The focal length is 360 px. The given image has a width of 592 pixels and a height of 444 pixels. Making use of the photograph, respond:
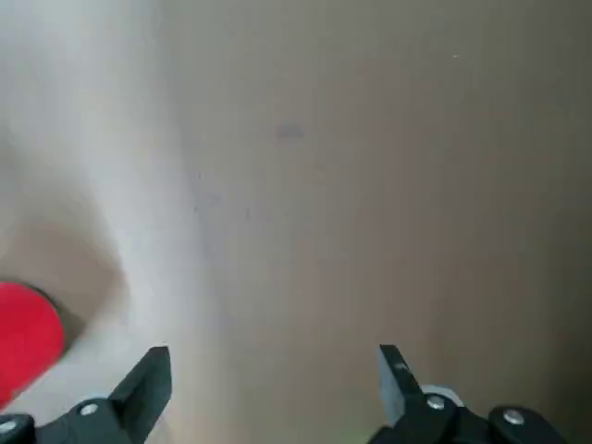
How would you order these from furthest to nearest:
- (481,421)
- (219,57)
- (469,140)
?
(469,140)
(219,57)
(481,421)

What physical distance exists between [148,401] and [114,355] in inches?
24.20

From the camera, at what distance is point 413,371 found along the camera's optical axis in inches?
26.16

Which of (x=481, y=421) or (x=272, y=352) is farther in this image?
(x=272, y=352)

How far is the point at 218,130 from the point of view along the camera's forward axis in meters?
0.56

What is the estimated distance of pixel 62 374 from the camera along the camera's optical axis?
25.51 inches

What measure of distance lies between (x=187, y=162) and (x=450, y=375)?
610 mm

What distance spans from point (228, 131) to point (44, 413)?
2.050 ft

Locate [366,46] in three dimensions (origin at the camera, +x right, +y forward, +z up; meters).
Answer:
(0.106, 0.544, 0.270)

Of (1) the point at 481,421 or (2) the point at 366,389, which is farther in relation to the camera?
(2) the point at 366,389

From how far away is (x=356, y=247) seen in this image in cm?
61.2

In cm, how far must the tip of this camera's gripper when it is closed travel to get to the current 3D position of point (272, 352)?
52.7

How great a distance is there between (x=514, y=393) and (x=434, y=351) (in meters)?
0.19

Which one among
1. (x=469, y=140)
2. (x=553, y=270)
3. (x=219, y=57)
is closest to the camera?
(x=219, y=57)

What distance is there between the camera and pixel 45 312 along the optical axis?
0.58 meters

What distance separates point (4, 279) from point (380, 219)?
0.65 metres

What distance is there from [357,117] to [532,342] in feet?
1.73

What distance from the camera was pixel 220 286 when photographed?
61.9 centimetres

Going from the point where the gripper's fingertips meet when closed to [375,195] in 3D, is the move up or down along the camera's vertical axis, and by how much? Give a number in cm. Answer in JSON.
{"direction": "up", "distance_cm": 10.1}

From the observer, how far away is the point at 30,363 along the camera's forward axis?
537 millimetres

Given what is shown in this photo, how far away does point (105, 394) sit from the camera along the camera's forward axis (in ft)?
2.16

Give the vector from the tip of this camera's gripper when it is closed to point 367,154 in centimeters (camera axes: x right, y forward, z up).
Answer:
(12.2, 42.3, 16.7)

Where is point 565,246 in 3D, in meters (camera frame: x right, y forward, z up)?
(0.470, 0.621, -0.040)

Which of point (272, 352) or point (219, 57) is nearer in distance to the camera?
point (219, 57)

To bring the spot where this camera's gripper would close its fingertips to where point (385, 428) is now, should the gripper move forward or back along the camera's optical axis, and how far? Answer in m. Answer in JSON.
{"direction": "back", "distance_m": 0.066}

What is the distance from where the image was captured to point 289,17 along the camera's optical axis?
533 mm

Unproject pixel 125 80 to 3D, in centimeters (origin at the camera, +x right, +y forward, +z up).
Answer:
(-26.4, 54.5, 21.9)
